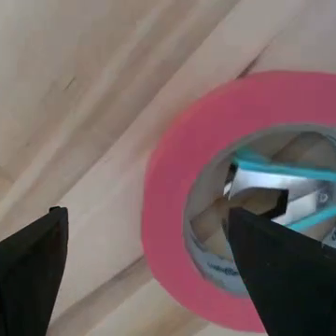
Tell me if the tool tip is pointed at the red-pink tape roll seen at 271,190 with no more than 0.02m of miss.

No

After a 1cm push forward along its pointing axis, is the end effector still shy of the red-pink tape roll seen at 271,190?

Yes

